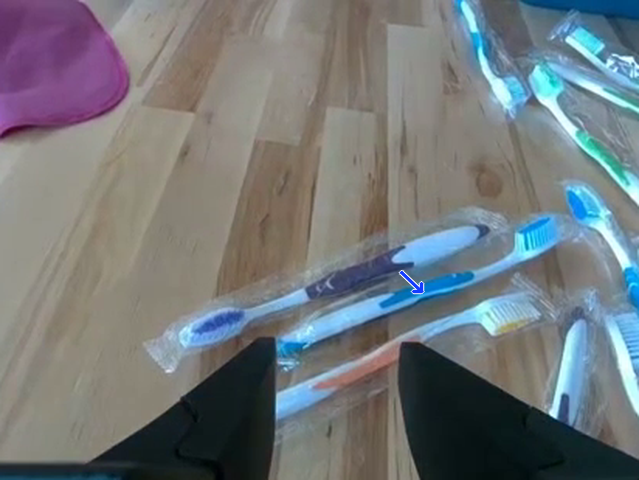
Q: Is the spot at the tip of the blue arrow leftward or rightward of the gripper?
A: Right.
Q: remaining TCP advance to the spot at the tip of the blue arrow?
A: 14.2 centimetres.
